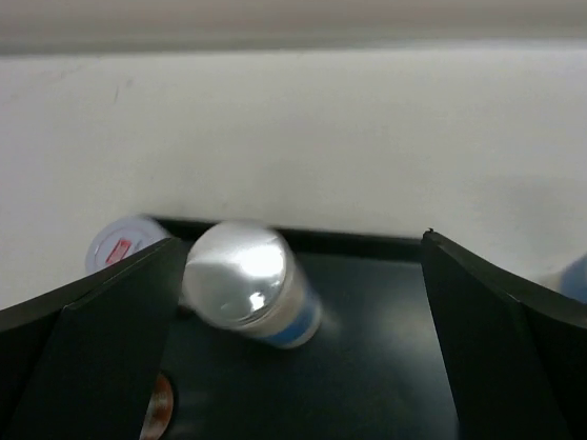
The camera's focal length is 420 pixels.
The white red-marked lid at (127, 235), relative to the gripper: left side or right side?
Left for the white red-marked lid at (127, 235).
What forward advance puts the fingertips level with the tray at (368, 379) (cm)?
1.5 centimetres forward.
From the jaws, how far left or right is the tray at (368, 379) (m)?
0.047 metres right, approximately.
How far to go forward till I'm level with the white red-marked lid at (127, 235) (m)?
Approx. 0.091 metres.
